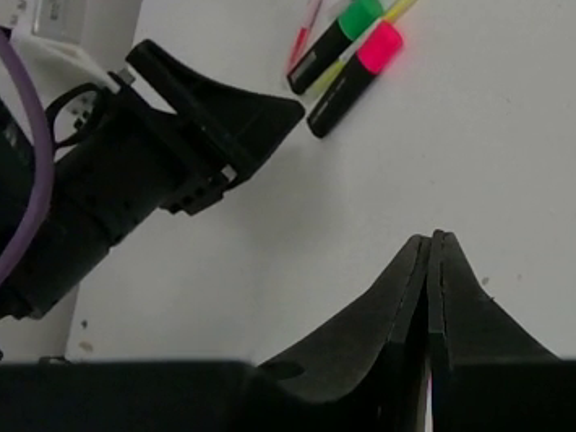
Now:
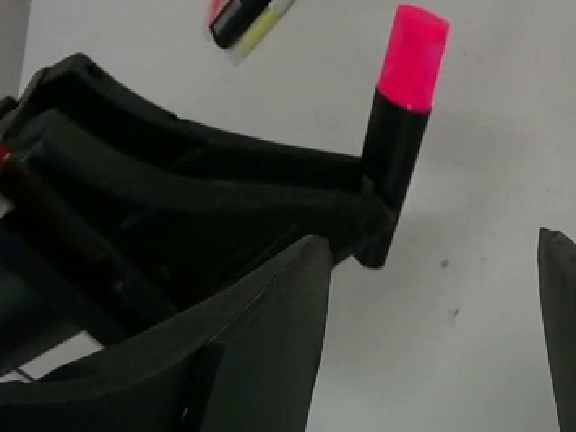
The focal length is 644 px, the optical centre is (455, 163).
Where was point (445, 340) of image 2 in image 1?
hidden
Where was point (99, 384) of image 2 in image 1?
on the gripper
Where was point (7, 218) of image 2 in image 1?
moved
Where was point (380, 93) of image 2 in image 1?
moved
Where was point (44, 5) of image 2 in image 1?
hidden
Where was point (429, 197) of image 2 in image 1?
[472, 223]
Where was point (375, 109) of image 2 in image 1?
moved
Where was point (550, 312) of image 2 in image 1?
on the gripper
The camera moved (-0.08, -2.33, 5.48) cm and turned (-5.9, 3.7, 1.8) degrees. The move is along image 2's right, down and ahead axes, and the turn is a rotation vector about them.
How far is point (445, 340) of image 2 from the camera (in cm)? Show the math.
Match in image 1: hidden, so can't triangulate
Estimated depth ~ 35.1 cm
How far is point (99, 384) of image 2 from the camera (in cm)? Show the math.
Match in image 1: it moves with the camera, so can't triangulate
Estimated depth ~ 6.6 cm
